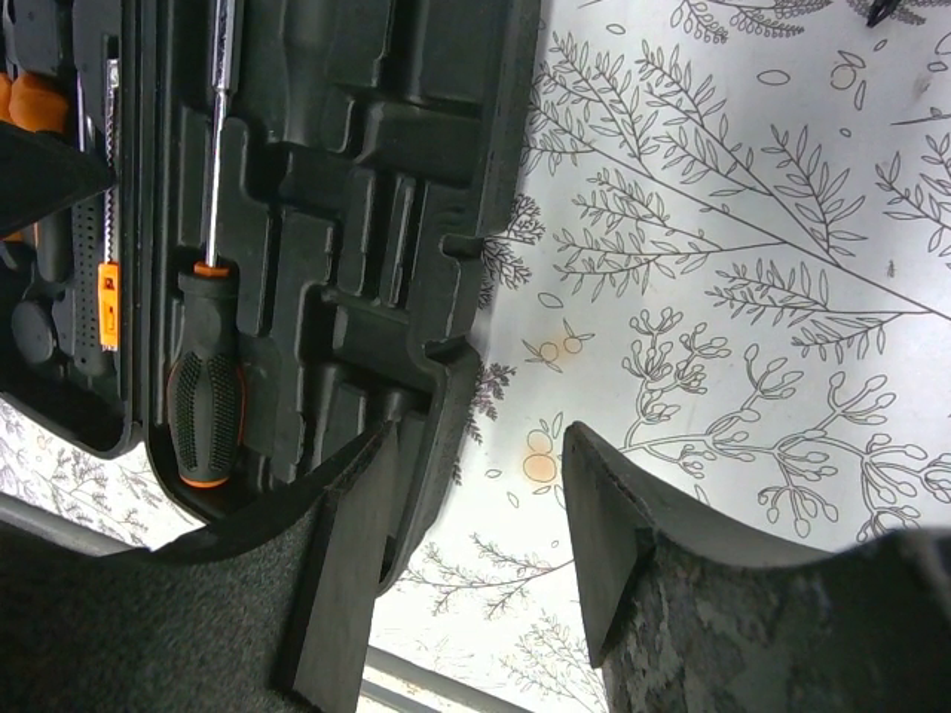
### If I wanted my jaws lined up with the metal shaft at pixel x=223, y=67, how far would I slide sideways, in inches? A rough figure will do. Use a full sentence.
To line the gripper up with the metal shaft at pixel x=223, y=67, it needs to move 4 in to the left.

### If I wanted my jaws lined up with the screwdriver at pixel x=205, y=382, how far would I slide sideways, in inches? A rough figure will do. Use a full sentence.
To line the gripper up with the screwdriver at pixel x=205, y=382, it needs to move 4 in to the left.

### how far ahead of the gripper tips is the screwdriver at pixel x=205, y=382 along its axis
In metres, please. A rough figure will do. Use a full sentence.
For the fingertips to be even with the screwdriver at pixel x=205, y=382, the arm must advance 0.06 m.

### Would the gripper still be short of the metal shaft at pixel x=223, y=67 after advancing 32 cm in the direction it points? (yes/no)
no

